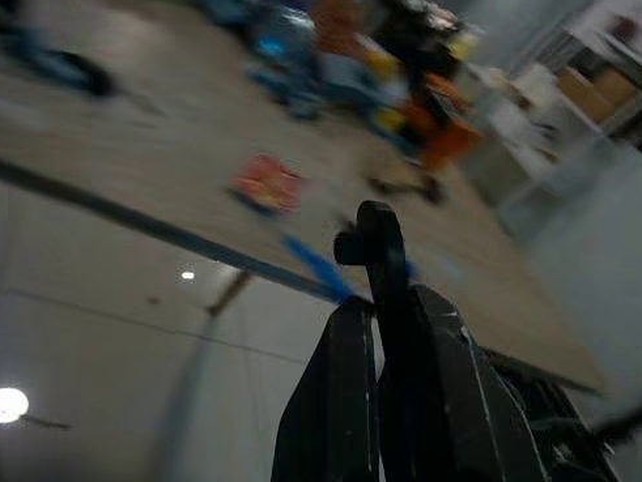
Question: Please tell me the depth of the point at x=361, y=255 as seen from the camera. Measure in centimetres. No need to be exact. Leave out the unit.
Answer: 11

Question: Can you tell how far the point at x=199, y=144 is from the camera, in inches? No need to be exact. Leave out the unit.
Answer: 15

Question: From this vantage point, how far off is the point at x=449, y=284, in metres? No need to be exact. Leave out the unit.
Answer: 0.49

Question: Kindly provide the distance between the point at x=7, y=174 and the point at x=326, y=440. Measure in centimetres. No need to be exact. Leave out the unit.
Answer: 24

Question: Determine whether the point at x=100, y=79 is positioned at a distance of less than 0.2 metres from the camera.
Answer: No.

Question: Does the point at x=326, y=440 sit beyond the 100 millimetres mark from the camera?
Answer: No.

